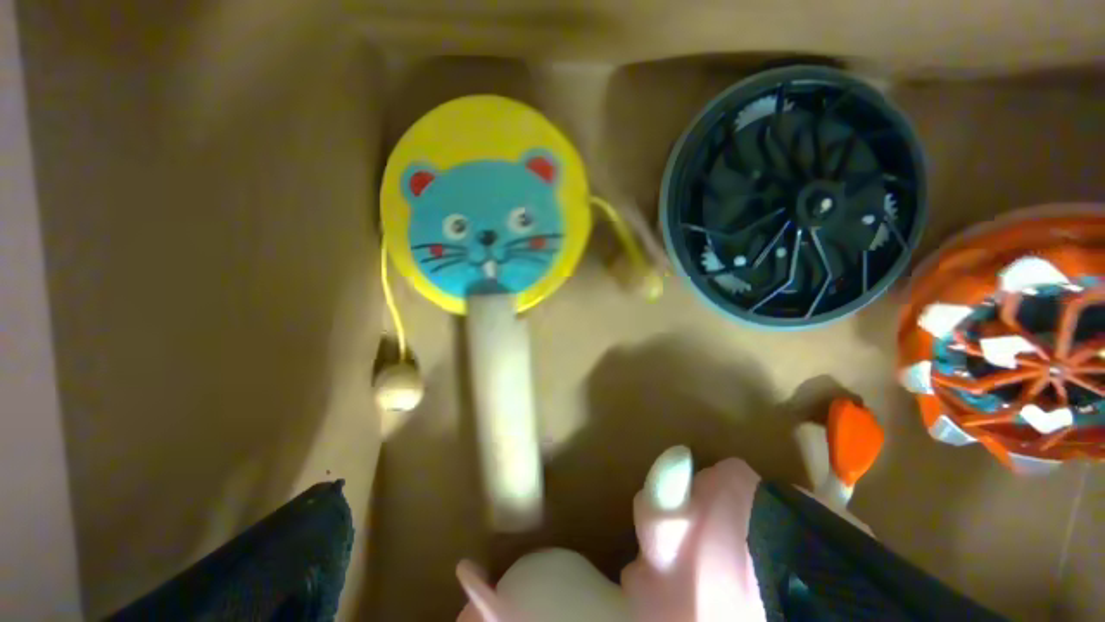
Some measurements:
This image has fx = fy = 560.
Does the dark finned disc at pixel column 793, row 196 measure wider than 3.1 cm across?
Yes.

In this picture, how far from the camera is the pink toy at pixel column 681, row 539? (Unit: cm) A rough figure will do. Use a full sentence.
The pink toy at pixel column 681, row 539 appears at a camera distance of 13 cm.

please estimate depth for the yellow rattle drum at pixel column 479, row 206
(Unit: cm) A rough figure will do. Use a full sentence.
The yellow rattle drum at pixel column 479, row 206 lies at roughly 13 cm from the camera.

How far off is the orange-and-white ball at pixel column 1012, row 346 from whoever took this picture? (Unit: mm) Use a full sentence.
The orange-and-white ball at pixel column 1012, row 346 appears at a camera distance of 115 mm.

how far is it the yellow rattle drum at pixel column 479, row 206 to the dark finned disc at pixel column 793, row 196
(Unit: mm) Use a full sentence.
A string stretched from the yellow rattle drum at pixel column 479, row 206 to the dark finned disc at pixel column 793, row 196 would measure 69 mm.

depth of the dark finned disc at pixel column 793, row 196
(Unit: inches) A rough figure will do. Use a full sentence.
In camera coordinates, the dark finned disc at pixel column 793, row 196 has a depth of 4 in.

